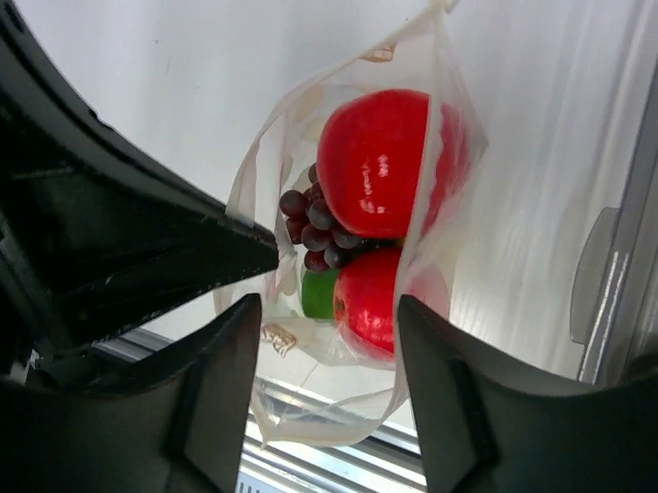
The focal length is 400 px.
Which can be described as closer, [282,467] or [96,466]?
[96,466]

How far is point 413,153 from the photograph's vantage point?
164 millimetres

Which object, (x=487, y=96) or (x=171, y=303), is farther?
(x=487, y=96)

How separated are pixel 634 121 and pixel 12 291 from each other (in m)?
0.40

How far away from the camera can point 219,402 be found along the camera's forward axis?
0.10m

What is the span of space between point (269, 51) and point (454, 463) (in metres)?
0.41

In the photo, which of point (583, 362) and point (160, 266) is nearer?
point (160, 266)

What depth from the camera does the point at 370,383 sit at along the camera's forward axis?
0.41 metres

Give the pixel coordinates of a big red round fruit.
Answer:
[386,164]

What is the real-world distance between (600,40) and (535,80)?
0.05m

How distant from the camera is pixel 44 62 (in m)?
0.11

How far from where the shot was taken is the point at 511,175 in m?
0.34

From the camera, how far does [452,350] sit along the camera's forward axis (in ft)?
0.30

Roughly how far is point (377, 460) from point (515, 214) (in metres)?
0.28

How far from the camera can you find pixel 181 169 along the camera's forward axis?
457 mm

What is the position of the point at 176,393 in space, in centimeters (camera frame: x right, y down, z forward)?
(-2.7, 2.5, 7.0)

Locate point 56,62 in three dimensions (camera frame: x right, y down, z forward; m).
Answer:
(-0.350, -0.239, 0.503)

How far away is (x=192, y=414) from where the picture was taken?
0.08m
